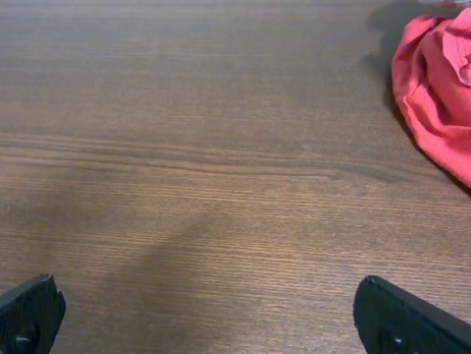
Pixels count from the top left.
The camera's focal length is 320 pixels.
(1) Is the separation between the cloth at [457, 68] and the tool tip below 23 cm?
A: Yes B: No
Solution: B
